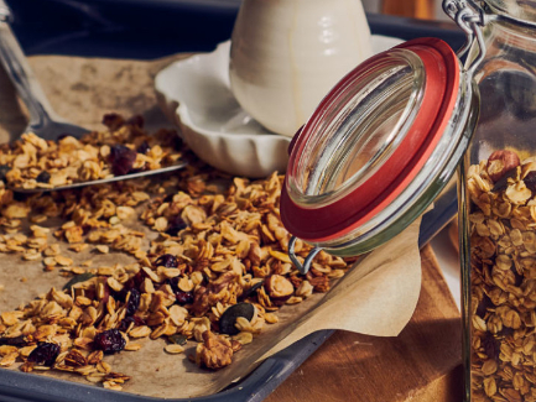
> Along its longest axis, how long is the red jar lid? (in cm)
9.8 cm
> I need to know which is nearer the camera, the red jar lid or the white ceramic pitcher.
the red jar lid
